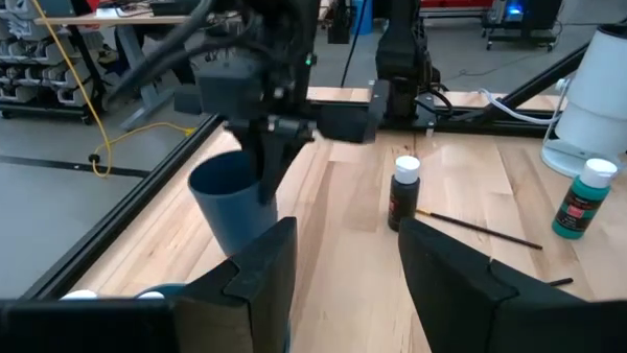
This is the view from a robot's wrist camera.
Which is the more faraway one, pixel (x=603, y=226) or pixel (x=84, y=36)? pixel (x=84, y=36)
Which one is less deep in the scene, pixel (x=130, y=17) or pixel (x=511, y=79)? pixel (x=130, y=17)
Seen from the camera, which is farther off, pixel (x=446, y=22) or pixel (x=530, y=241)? pixel (x=446, y=22)
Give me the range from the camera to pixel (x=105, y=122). 2.65 meters
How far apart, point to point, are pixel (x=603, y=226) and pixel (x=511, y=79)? 2.87 meters
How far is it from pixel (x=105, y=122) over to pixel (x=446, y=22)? 3.91 meters
